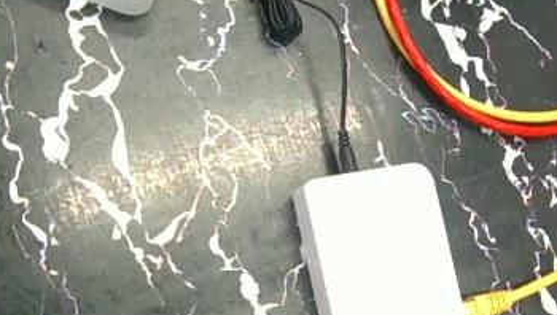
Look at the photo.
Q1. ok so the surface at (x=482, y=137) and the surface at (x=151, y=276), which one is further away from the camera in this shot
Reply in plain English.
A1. The surface at (x=482, y=137) lies farther out.

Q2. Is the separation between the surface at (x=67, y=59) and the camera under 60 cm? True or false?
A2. True.

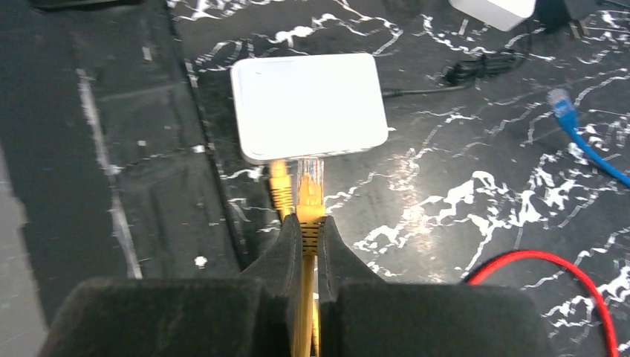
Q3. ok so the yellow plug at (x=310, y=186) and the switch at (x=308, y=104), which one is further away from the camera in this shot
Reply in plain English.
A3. The switch lies farther out.

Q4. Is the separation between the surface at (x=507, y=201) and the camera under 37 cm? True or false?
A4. True.

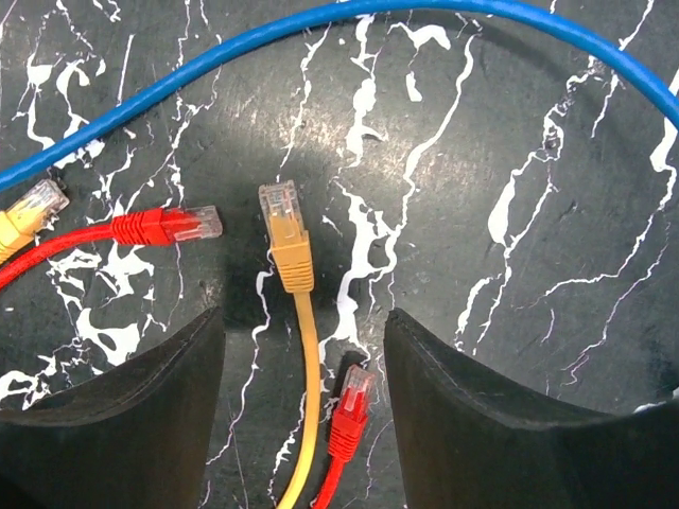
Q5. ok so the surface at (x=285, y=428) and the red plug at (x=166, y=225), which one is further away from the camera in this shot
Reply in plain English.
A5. The surface at (x=285, y=428) lies farther out.

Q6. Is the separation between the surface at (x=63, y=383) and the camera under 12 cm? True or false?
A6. False.

